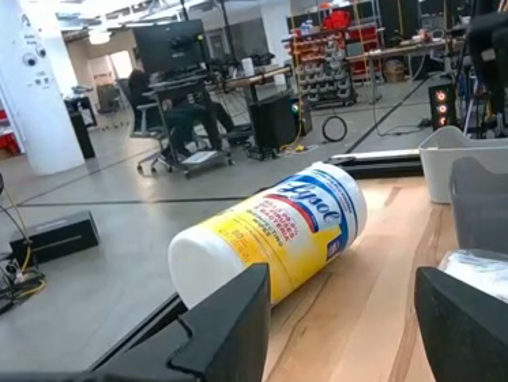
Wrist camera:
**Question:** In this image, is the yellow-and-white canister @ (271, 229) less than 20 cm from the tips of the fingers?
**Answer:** no

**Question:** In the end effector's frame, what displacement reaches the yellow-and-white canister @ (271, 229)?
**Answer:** 4.2 cm left, 11.1 cm down, 30.0 cm forward

